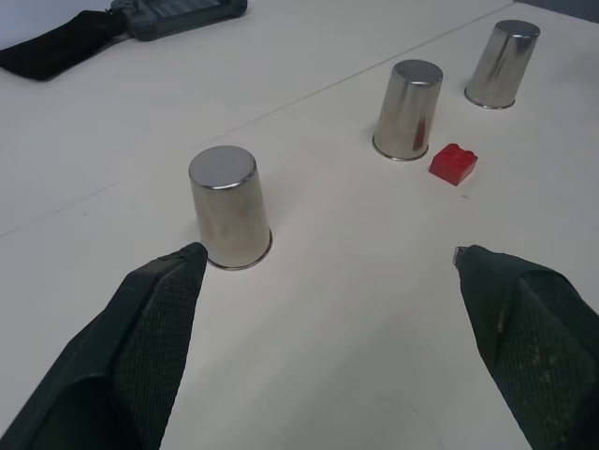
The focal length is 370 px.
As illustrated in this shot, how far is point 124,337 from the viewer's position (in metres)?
0.061

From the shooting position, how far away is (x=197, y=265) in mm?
97

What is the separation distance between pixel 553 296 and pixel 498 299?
0.48 inches

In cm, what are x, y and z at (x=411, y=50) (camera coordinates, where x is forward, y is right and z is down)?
(49.9, 15.2, -24.1)

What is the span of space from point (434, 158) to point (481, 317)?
0.904ft

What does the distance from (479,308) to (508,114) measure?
1.308 feet

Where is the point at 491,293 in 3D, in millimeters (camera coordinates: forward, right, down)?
(81, 42, 15)

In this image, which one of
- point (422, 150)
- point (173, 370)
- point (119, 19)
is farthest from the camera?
point (119, 19)

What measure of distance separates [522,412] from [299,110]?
1.227 feet

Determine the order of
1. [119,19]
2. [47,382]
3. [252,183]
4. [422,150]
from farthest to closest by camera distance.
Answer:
[119,19], [422,150], [252,183], [47,382]

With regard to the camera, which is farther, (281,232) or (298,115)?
(298,115)

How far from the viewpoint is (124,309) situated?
0.066 metres

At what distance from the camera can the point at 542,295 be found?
0.220ft

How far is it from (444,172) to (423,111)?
0.058m

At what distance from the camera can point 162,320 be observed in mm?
72

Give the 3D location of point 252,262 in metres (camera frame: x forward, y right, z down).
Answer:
(0.279, -0.036, 0.027)

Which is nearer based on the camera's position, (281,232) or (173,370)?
(173,370)

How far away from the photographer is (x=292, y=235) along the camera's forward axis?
0.969 ft

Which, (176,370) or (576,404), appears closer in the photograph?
(576,404)

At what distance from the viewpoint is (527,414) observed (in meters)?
0.070

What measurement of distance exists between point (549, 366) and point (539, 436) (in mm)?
15

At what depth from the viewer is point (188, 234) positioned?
297 millimetres

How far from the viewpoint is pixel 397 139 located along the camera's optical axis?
0.341m
